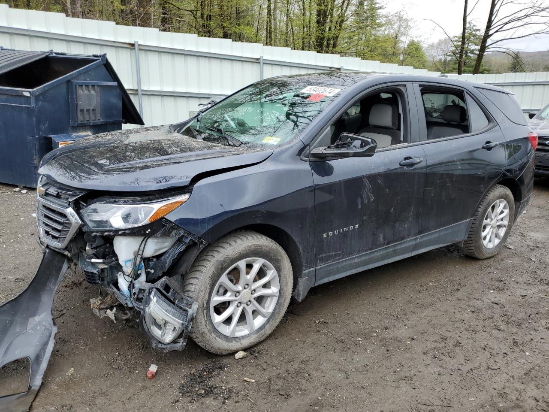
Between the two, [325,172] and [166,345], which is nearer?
[166,345]

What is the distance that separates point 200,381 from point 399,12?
89.6 feet

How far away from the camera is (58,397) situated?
2531 mm

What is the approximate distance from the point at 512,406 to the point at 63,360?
8.99ft

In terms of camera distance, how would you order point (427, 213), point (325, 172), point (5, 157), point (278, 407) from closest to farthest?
1. point (278, 407)
2. point (325, 172)
3. point (427, 213)
4. point (5, 157)

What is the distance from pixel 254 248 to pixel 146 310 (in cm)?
74

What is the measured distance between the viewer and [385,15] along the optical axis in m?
21.9

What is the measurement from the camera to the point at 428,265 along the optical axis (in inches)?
188

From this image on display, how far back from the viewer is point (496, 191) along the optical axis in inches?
180

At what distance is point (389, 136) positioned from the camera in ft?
12.5

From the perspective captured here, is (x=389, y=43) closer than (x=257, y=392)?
No

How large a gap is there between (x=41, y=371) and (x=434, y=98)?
3814mm

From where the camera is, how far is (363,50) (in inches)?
879

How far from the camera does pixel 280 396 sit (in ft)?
8.66

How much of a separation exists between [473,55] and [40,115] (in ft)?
76.2

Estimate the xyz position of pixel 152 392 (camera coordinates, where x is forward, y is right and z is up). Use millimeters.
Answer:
(2611, -705, -1079)

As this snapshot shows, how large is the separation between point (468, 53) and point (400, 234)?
22492 millimetres

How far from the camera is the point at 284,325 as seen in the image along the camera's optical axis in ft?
11.2

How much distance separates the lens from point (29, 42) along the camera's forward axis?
25.9 feet

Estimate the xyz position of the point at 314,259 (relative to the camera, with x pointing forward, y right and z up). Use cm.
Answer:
(322, 29, -38)

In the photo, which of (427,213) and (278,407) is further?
(427,213)

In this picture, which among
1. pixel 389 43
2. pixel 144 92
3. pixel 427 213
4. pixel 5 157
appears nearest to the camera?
pixel 427 213

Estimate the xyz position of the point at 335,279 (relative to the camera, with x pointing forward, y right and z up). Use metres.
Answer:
(3.48, 0.47, -0.56)
